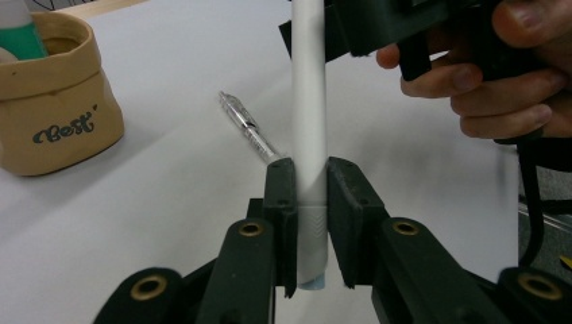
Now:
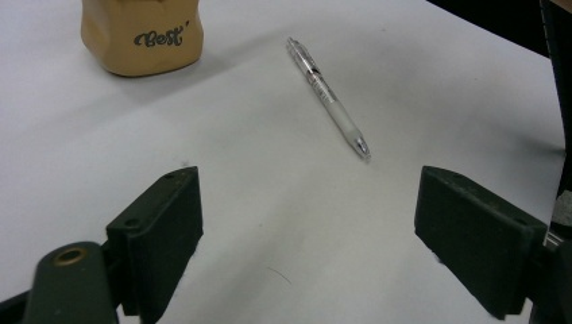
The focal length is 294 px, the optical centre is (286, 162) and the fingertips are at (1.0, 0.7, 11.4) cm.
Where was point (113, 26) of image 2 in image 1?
[3, 130]
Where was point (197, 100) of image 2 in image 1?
[122, 185]
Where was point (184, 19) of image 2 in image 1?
[89, 105]
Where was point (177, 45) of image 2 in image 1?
[89, 131]
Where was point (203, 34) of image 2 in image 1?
[120, 111]
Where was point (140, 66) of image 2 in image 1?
[50, 162]
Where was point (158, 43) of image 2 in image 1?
[64, 136]
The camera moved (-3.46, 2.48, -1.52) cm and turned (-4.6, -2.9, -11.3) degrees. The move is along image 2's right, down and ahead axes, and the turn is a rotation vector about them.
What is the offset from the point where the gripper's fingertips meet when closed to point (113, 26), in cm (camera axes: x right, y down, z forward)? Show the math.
Same point in image 1: (3, 130)
Lens distortion: small
Corrected for the turn = (3, 130) rotated by (4.6, 2.9, 11.3) degrees = (39, 56)
Disparity in x = 39 - 113 = -74 px
Pixels from centre = 39 - 286 = -247 px
Depth = (focal length * move right - pixels from centre * move ahead) / disparity = (294 * (-3.46) - (-247) * (-1.52)) / (-74) = (-1017.24 - 375.44) / (-74) = -1392.68 / (-74) = 18.8 cm
Right of the camera = (x - centre x) * depth / focal length = (113 - 286) * 18.8 / 294 = -11.1 cm
Down from the camera = (y - centre y) * depth / focal length = (26 - 162) * 18.8 / 294 = -8.7 cm
From the fingertips = (right, down, depth) - fingertips = (-11.1, -8.7, 18.8) - (1.0, 0.7, 11.4) = (-12.1, -9.4, 7.4) cm
Between the fingers? no
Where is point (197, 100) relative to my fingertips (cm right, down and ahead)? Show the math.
Same point in image 1: (122, 185)
Lens distortion: small
Corrected for the turn = (122, 185) rotated by (4.6, 2.9, 11.3) degrees = (142, 131)
Disparity in x = 142 - 197 = -55 px
Pixels from centre = 142 - 286 = -144 px
Depth = (focal length * move right - pixels from centre * move ahead) / disparity = (294 * (-3.46) - (-144) * (-1.52)) / (-55) = (-1017.24 - 218.88) / (-55) = -1236.12 / (-55) = 22.5 cm
Right of the camera = (x - centre x) * depth / focal length = (197 - 286) * 22.5 / 294 = -6.8 cm
Down from the camera = (y - centre y) * depth / focal length = (100 - 162) * 22.5 / 294 = -4.7 cm
From the fingertips = (right, down, depth) - fingertips = (-6.8, -4.7, 22.5) - (1.0, 0.7, 11.4) = (-7.8, -5.4, 11.1) cm
Between the fingers? no
